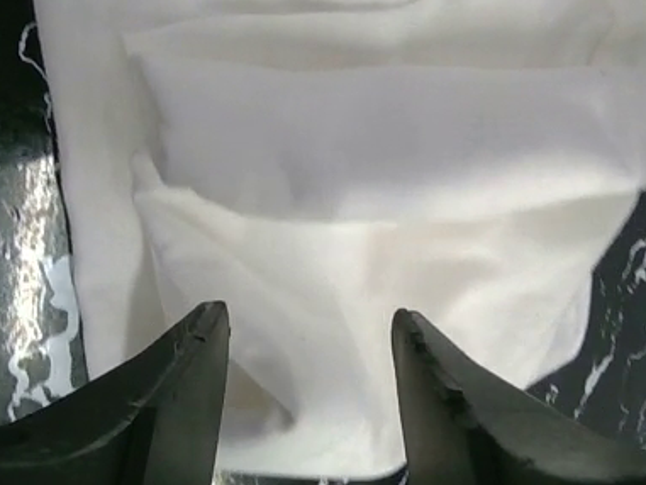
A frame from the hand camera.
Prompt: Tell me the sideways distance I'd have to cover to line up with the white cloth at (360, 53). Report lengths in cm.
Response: 1.4 centimetres to the right

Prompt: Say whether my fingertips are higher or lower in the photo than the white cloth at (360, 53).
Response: lower

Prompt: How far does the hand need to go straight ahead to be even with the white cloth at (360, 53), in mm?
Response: 90 millimetres

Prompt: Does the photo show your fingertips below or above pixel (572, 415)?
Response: above

